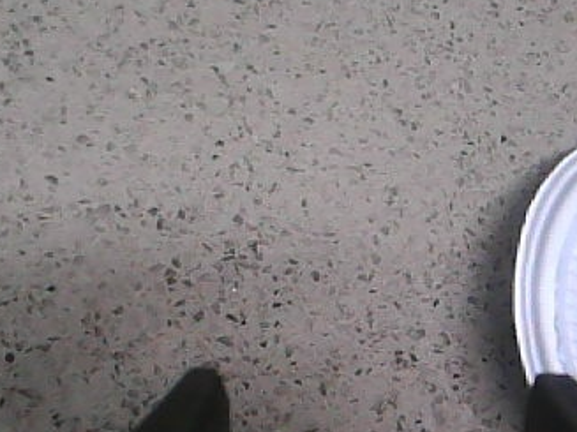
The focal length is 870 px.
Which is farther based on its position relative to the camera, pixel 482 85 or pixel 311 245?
pixel 482 85

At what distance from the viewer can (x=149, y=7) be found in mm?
248

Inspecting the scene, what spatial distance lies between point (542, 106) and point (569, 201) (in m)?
0.049

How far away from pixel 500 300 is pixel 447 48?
7.8cm

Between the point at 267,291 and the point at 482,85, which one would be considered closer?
the point at 267,291

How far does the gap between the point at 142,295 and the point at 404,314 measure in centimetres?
6.7

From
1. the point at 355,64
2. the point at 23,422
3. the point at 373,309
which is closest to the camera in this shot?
the point at 23,422

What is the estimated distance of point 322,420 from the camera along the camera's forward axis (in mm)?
217

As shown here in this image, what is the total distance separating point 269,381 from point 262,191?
5.0cm

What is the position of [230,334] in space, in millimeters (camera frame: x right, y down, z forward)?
(-14, 29, 220)

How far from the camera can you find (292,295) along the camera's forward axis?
0.226 m

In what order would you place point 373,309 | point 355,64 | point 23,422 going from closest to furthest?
point 23,422 → point 373,309 → point 355,64

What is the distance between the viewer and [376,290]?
0.230 m

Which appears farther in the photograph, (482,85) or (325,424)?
(482,85)

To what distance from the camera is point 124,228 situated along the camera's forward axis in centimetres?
22.6

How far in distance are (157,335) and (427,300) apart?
70 mm

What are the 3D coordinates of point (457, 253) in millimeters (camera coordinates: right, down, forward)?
(47, 10, 237)

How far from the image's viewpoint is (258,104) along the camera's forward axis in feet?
0.796

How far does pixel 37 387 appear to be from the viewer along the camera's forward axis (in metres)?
0.210

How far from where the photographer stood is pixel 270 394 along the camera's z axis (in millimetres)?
217

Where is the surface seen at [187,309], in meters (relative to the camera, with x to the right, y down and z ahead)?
(-0.025, 0.023, 0.221)

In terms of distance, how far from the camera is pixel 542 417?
10.3 cm

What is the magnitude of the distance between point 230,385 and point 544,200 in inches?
3.66
